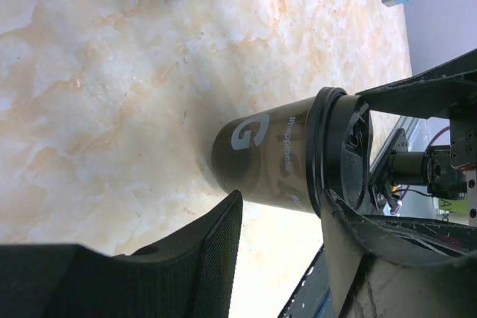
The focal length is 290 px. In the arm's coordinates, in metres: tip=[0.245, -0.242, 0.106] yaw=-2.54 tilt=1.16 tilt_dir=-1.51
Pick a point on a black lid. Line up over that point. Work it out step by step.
Black lid: pixel (340, 124)
Going straight down, the gripper lands at: (183, 187)
Gap right in the image ~ 0.028 m
Gap up in the image ~ 0.039 m
Image right, in the arm's axes = (cos(yaw), sin(yaw)) = (cos(-2.54), sin(-2.54)) = (-0.824, -0.566)
Image up, in the arm's axes = (-sin(yaw), cos(yaw)) = (0.566, -0.824)
Move = gap right * image right + gap up * image up = 0.028 * (-0.824, -0.566) + 0.039 * (0.566, -0.824) = (-0.001, -0.048) m
Target = tip + move = (0.245, -0.242) + (-0.001, -0.048) = (0.244, -0.290) m
Distance to move = sqrt((-0.001)**2 + (-0.048)**2) = 0.048 m
Lined up before moving (within 0.02 m)? 0.048 >= 0.02, so no
